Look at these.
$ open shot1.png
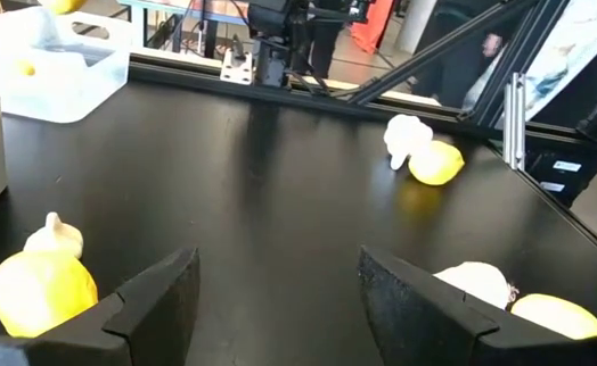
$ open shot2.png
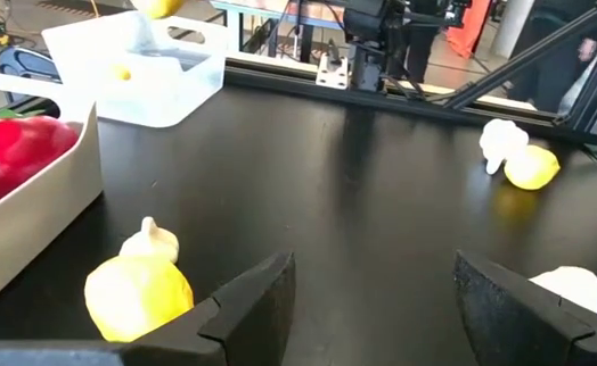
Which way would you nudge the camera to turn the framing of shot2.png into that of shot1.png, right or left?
right

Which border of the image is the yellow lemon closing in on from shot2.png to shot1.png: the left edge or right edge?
left edge

